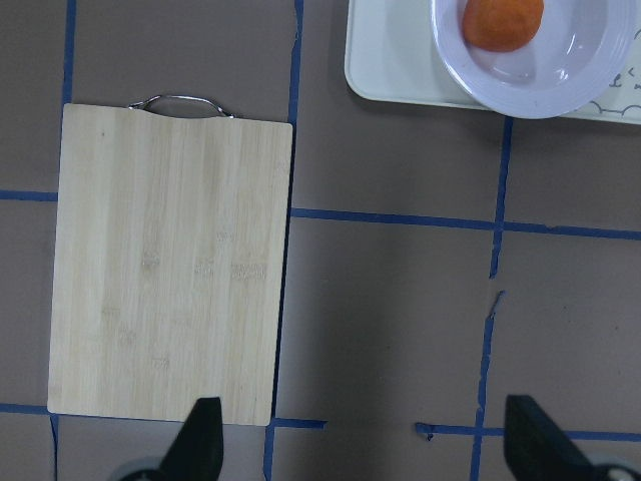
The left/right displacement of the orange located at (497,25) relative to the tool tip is 15.5 cm to the right.
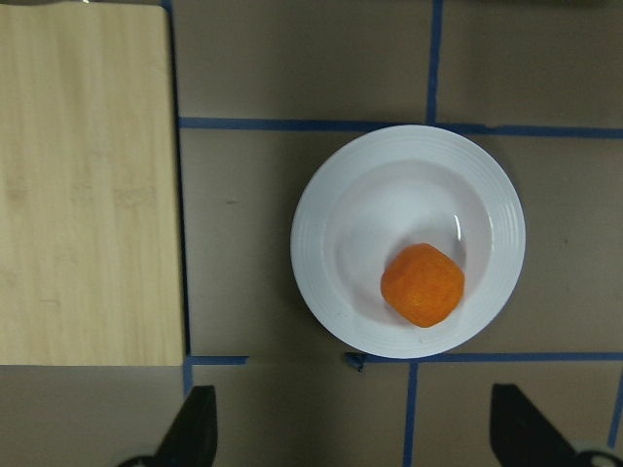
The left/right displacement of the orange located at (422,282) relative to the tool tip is 8.2 cm to the right.
